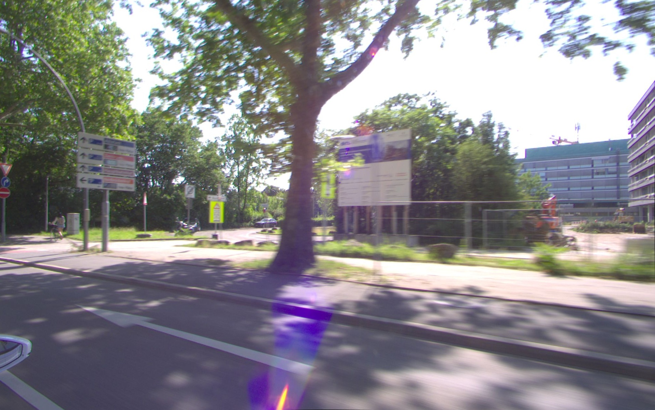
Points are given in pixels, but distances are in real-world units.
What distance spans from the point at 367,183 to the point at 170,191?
2363 centimetres

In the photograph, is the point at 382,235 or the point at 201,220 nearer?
the point at 382,235

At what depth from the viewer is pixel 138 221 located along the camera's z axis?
1296 inches

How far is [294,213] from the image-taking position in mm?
8719

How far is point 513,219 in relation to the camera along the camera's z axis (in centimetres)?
2227

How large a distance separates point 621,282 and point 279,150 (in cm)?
907

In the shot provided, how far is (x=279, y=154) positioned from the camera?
11332 millimetres

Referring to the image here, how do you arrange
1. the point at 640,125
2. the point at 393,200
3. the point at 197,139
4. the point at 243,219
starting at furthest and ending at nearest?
the point at 640,125 > the point at 243,219 > the point at 197,139 > the point at 393,200

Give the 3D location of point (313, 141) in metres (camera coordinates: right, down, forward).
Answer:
(-0.39, -1.76, 8.82)

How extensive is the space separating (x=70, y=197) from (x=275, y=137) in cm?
2839

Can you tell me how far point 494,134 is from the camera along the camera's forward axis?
78.8 feet

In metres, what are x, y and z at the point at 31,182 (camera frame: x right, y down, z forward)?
(-24.39, -2.25, 27.51)

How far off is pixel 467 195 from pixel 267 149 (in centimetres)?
1470

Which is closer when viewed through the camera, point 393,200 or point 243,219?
point 393,200

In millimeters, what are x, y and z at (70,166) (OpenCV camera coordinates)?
(-19633, -3295, 25506)

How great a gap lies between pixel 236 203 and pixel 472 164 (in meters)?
38.4

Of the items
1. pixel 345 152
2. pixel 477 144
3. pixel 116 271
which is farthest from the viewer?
pixel 477 144

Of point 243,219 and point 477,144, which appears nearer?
point 477,144

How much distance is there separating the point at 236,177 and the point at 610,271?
5011cm

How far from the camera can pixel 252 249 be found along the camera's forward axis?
45.1 feet

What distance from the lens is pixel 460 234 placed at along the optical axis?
19021 millimetres

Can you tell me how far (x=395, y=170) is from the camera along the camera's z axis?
19.9 m

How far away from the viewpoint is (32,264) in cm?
1104
